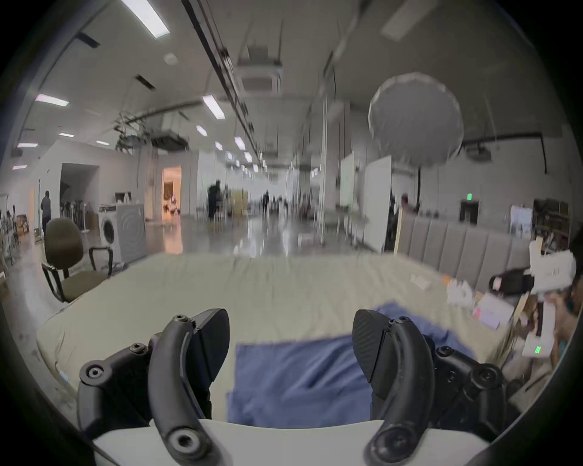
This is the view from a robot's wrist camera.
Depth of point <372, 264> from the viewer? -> 42.1 in
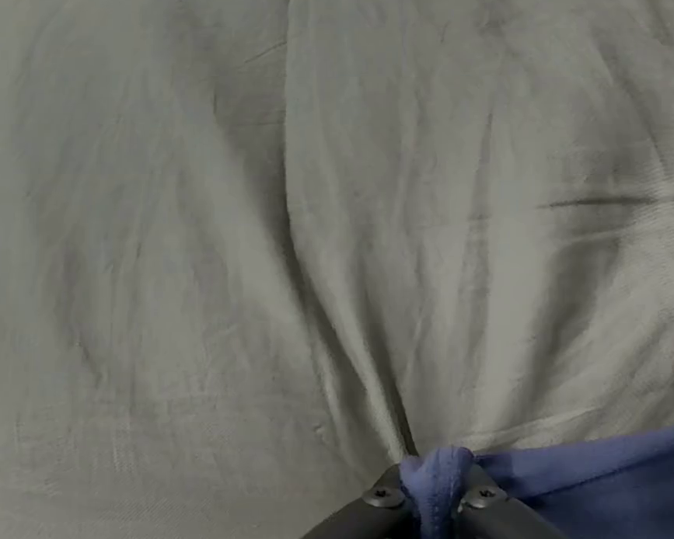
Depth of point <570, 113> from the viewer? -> 4.5 in
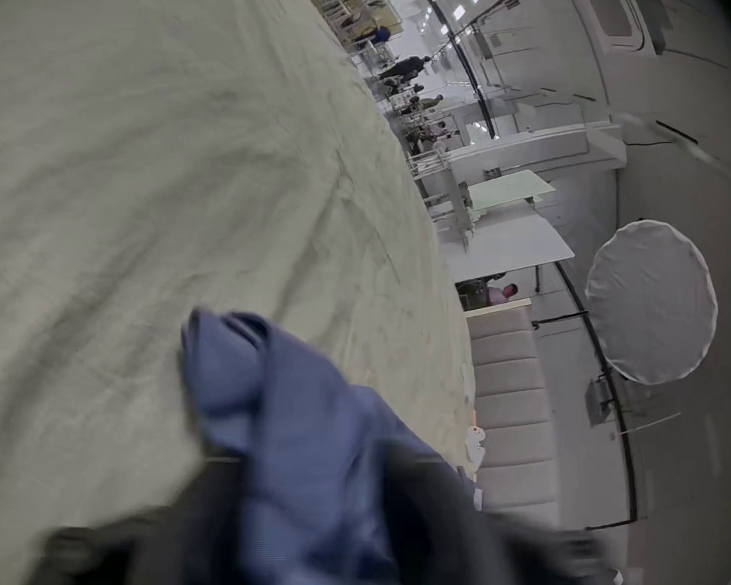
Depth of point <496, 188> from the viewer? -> 160.1 in
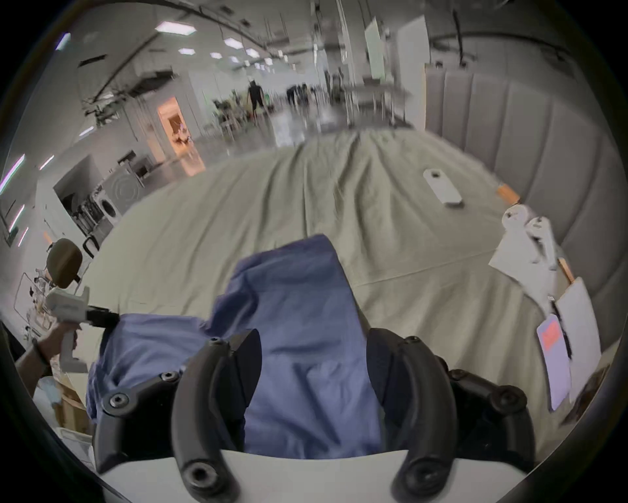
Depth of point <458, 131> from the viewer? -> 18.6 in
